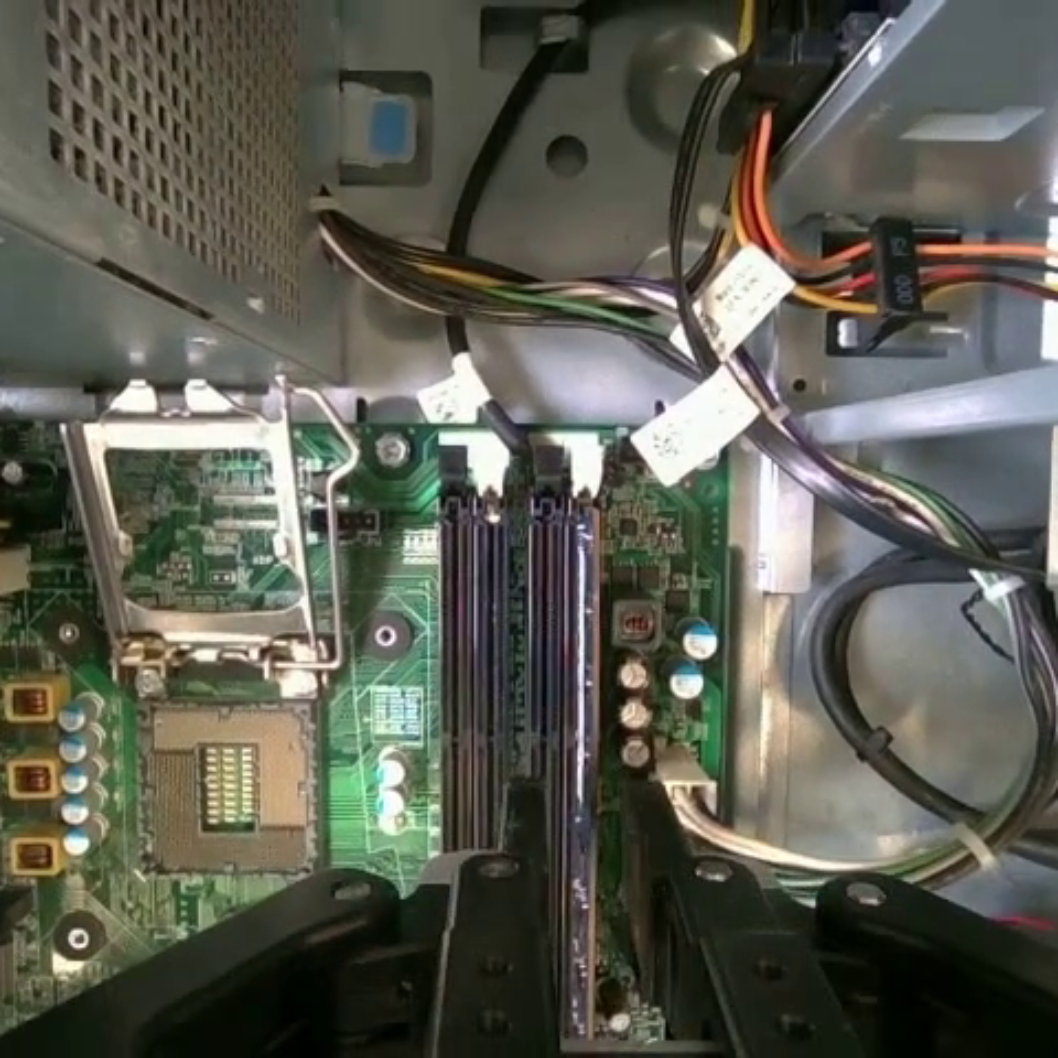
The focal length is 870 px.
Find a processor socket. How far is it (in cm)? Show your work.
Pixel: (228, 772)
Opposite edges: (146, 789), (311, 789)
Size in pixels = 311 − 146 = 165 px
Physical size ≈ 3.9 cm
Distance = focal length × physical size / size in pixels = 870 × 3.9 / 165 = 20.6 cm
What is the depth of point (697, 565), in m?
0.206
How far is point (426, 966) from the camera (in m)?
0.104
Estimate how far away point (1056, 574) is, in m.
0.163
